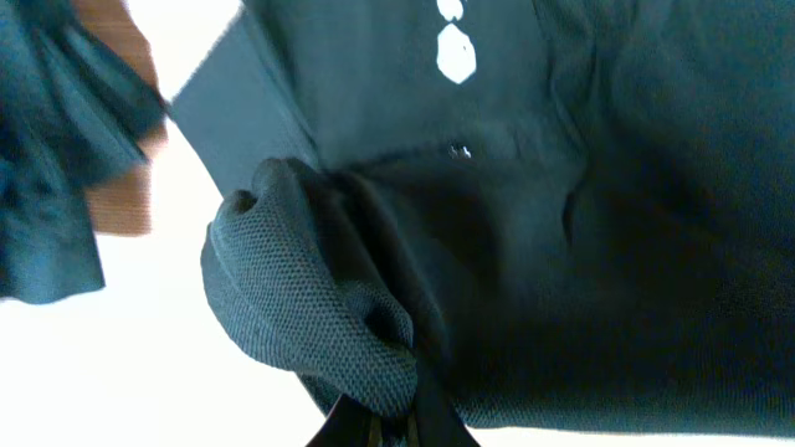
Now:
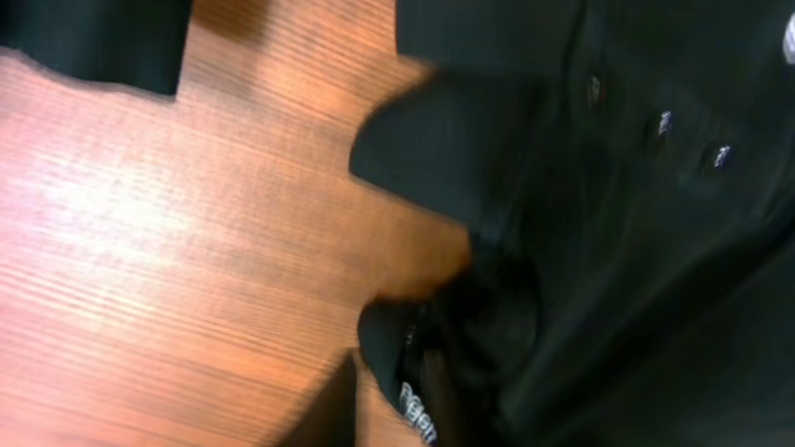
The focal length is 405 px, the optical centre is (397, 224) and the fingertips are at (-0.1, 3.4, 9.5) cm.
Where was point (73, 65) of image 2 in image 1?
[47, 297]
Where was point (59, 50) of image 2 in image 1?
[39, 294]
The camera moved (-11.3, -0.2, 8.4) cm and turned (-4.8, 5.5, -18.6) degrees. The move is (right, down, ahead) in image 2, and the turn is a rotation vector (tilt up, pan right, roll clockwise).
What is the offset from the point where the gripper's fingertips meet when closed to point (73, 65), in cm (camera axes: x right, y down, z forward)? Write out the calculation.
In image 1: (47, 297)
Lens distortion: too large to triangulate
Estimated depth: about 10.1 cm
Right of the camera = (x - centre x) * depth / focal length = (73 - 397) * 10.1 / 405 = -8.1 cm
Down from the camera = (y - centre y) * depth / focal length = (65 - 224) * 10.1 / 405 = -4.0 cm
Offset = (right, down, depth) - fingertips = (-8.1, -4.0, 10.1) - (-0.1, 3.4, 9.5) = (-8.0, -7.4, 0.6) cm
Between the fingers? no
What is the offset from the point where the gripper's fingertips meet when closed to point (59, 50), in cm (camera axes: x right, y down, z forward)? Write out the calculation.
In image 1: (39, 294)
Lens distortion: too large to triangulate
Estimated depth: about 9.9 cm
Right of the camera = (x - centre x) * depth / focal length = (59 - 397) * 9.9 / 405 = -8.3 cm
Down from the camera = (y - centre y) * depth / focal length = (50 - 224) * 9.9 / 405 = -4.3 cm
Offset = (right, down, depth) - fingertips = (-8.3, -4.3, 9.9) - (-0.1, 3.4, 9.5) = (-8.2, -7.7, 0.4) cm
Between the fingers? no
